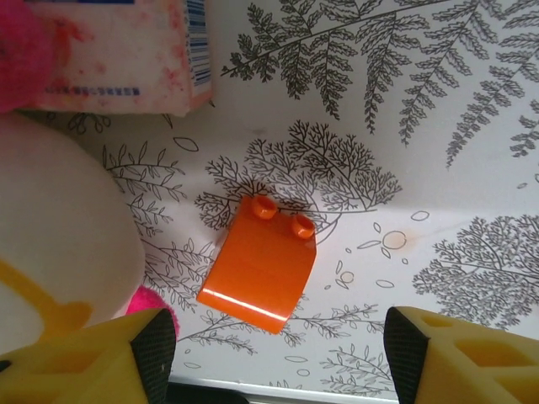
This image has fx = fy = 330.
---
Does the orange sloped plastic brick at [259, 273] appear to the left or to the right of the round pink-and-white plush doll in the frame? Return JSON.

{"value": "right"}

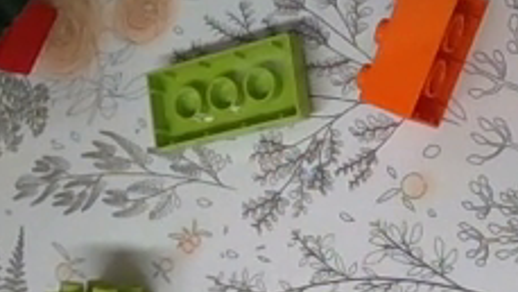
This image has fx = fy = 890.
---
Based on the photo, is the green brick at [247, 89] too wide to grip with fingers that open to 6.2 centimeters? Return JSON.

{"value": false}

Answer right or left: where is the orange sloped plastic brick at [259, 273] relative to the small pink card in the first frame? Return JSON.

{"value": "right"}

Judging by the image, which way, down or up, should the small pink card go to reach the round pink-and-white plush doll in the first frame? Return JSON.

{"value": "down"}

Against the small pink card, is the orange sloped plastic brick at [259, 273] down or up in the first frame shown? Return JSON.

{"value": "down"}

